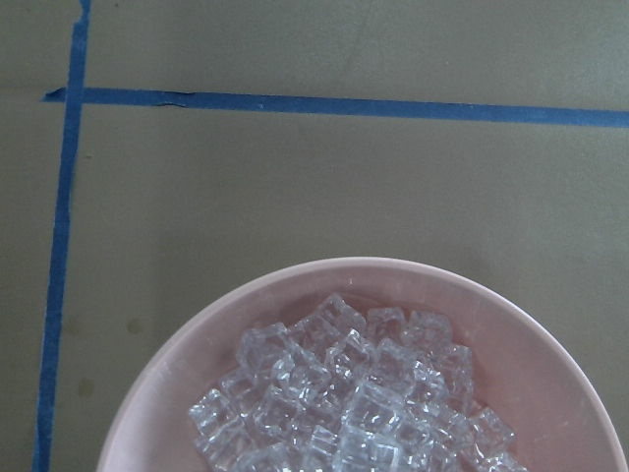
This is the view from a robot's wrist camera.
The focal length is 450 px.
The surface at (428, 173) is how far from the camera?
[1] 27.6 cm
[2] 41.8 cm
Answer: 1
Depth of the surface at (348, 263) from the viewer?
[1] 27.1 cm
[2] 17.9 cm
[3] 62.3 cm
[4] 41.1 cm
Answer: 2
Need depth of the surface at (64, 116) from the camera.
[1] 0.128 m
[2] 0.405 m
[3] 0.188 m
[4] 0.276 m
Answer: 4
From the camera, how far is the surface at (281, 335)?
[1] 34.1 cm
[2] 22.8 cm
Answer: 2
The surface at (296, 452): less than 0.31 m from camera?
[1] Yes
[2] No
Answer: 1
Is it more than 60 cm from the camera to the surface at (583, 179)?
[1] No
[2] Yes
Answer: 1
